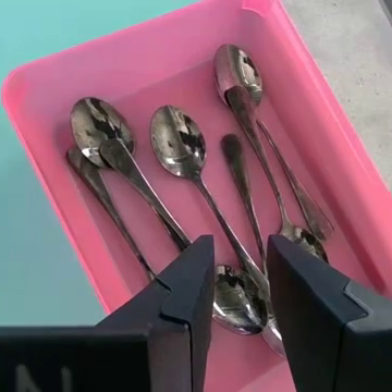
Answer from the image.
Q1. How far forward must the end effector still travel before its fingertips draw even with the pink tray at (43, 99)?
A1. approx. 13.1 centimeters

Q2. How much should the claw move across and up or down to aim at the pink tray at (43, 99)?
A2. 11.9 centimeters to the left, then 3.6 centimeters up

